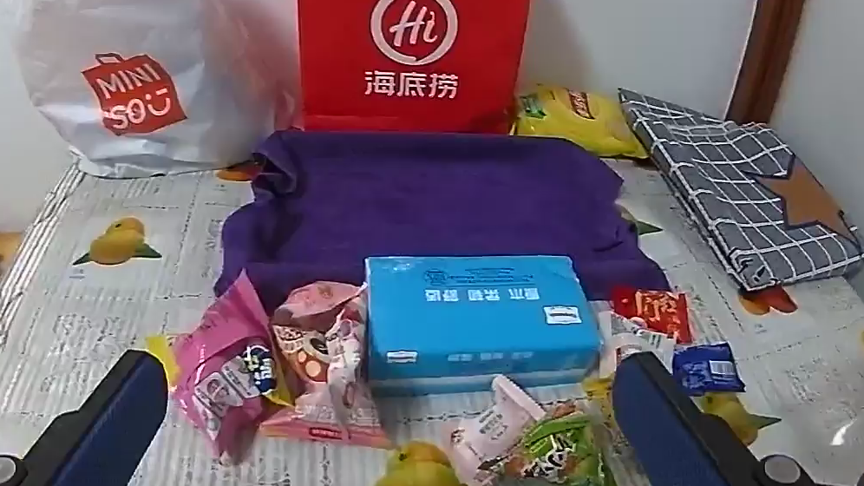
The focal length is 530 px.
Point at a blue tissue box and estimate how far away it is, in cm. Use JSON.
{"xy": [449, 319], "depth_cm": 33.3}
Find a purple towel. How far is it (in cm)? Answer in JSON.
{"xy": [334, 198], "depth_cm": 51.9}
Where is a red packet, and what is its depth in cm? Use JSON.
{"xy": [661, 311], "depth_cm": 39.0}
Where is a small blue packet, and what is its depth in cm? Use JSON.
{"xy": [700, 366], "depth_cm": 34.8}
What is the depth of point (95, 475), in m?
0.067
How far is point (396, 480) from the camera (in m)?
0.297
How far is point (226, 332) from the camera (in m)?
0.309
